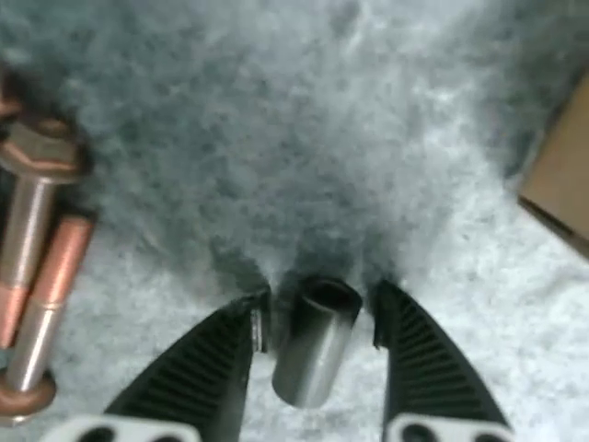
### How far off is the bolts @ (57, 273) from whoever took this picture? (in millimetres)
106

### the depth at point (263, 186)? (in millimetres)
100

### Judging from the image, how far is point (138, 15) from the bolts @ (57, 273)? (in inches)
2.6

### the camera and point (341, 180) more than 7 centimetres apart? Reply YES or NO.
YES

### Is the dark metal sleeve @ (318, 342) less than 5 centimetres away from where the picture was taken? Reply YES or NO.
NO

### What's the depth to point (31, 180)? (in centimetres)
9.1

